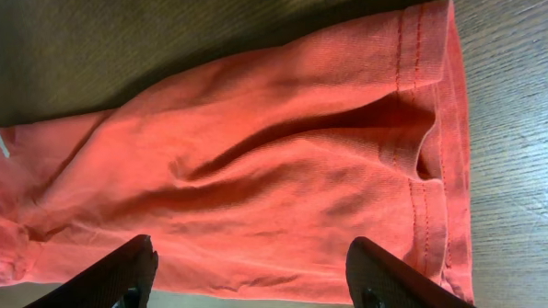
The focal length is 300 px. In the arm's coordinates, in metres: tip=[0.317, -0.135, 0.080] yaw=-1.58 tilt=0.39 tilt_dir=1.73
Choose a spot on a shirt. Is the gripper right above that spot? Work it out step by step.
Shirt: pixel (262, 161)
Spot straight below the gripper: (305, 146)
Error right in the image ≈ -0.025 m
Error up in the image ≈ -0.018 m
Image right, in the arm's axes = (cos(yaw), sin(yaw)) = (cos(-1.58), sin(-1.58)) = (-0.009, -1.000)
Image up, in the arm's axes = (-sin(yaw), cos(yaw)) = (1.000, -0.009)
Move = error right * image right + error up * image up = -0.025 * (-0.009, -1.000) + (-0.018) * (1.000, -0.009) = (-0.018, 0.025) m
New position = tip + move = (0.317, -0.135) + (-0.018, 0.025) = (0.299, -0.110) m
Distance to move = sqrt((-0.018)^2 + 0.025^2) = 0.031 m
Lined up (within 0.02 m)? 0.031 >= 0.02, so no
